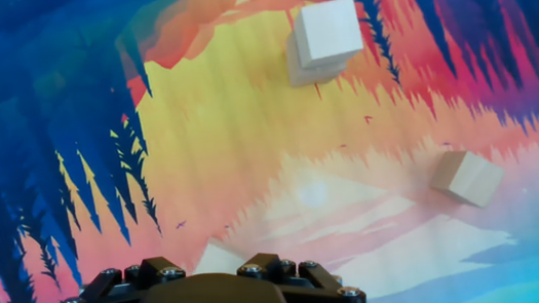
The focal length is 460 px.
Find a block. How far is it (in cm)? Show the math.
Location: (467, 178)
Edge pixels: (456, 199), (478, 156)
Span in pixels = sqrt((478 - 456)**2 + (199 - 156)**2) = 48 px
Real span ~ 3.3 cm
Depth = focal length * real span / span in pixels = 460 * 3.3 / 48 = 31.6 cm
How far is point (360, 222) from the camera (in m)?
0.35
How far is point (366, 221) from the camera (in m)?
0.35
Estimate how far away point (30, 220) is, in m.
0.35
